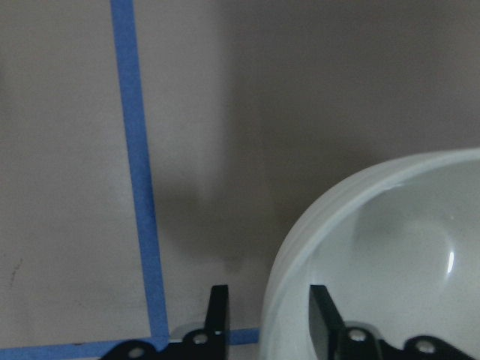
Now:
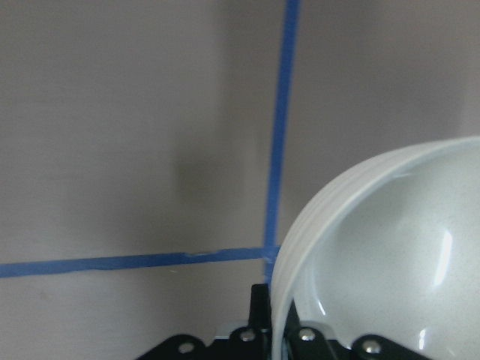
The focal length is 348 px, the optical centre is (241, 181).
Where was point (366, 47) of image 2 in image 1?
out of view
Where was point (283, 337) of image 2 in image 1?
on the gripper
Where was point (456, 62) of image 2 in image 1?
out of view
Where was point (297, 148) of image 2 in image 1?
out of view
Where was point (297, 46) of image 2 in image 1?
out of view
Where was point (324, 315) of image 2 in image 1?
out of view
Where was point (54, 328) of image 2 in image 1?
out of view
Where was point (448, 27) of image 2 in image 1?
out of view
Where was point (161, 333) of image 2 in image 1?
out of view
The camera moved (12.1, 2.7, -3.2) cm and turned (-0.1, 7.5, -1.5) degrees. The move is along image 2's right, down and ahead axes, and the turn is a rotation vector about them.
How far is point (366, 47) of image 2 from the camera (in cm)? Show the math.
In image 1: out of view, so can't triangulate
Estimated depth ≈ 24.6 cm
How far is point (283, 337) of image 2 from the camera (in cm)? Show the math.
In image 1: it moves with the camera, so can't triangulate
Estimated depth ≈ 11.8 cm
